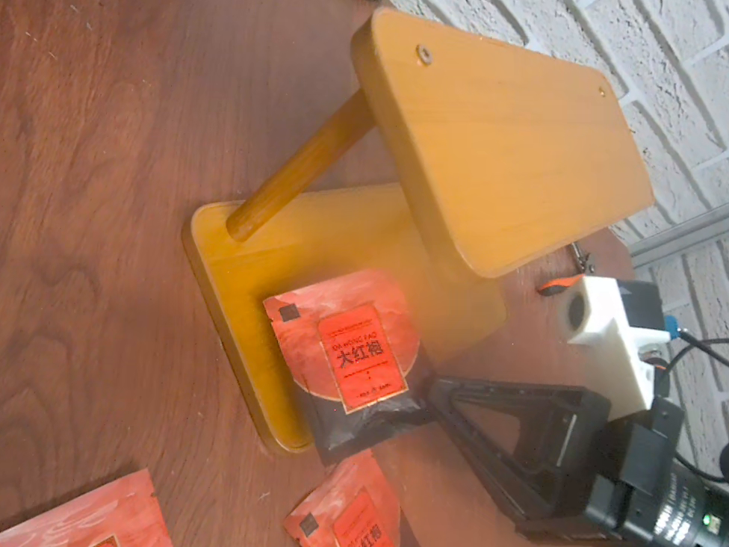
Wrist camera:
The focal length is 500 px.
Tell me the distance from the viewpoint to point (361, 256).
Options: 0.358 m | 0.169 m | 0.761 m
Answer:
0.358 m
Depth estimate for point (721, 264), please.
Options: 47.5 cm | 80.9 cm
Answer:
80.9 cm
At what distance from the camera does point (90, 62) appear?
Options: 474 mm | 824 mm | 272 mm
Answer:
272 mm
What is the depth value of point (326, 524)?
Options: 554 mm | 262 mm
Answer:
262 mm
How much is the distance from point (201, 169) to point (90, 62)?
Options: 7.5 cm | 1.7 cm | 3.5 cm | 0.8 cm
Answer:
7.5 cm
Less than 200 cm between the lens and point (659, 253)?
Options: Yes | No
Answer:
Yes
